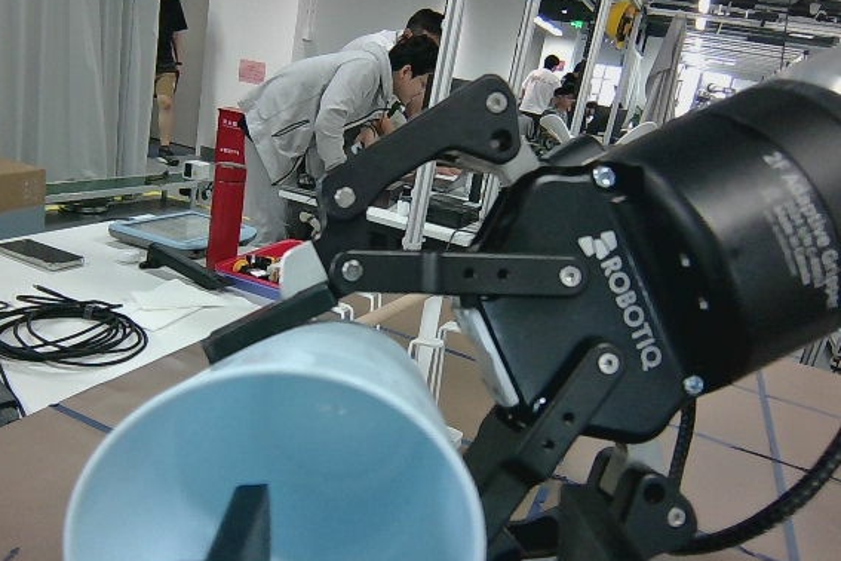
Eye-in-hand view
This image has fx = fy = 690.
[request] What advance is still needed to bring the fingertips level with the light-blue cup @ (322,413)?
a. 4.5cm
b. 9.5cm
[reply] a
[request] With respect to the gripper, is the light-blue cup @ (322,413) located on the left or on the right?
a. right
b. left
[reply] b
